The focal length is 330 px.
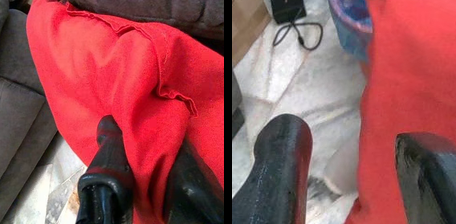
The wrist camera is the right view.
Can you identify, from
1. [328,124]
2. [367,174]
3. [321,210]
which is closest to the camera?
[367,174]

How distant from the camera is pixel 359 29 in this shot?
1.910 feet

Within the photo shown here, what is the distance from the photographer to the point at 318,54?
35.38 inches

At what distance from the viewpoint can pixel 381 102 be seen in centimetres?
33.6

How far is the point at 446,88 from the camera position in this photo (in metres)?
0.282

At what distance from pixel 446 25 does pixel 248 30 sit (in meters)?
0.768

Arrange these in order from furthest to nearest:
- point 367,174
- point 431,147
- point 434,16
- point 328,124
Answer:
point 328,124
point 367,174
point 434,16
point 431,147

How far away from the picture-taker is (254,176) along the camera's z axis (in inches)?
2.75

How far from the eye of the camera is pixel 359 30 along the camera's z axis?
583 mm

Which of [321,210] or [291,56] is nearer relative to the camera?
[321,210]

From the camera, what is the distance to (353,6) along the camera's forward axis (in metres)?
0.646

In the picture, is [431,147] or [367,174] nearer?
[431,147]

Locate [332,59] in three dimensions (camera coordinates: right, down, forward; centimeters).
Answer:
(-3.1, -13.9, 88.0)

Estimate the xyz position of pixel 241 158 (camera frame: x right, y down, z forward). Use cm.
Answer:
(-24.5, 11.2, 76.7)

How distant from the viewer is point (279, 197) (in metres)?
0.063

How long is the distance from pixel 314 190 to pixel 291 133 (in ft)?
2.080

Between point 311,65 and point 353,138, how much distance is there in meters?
0.299

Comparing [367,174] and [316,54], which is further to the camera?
[316,54]

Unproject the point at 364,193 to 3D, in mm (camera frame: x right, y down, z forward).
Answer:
(28, 117, 464)

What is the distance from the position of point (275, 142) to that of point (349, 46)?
0.574 meters

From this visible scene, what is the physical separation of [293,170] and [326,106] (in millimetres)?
736

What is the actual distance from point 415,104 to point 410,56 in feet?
0.155

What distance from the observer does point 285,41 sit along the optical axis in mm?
942
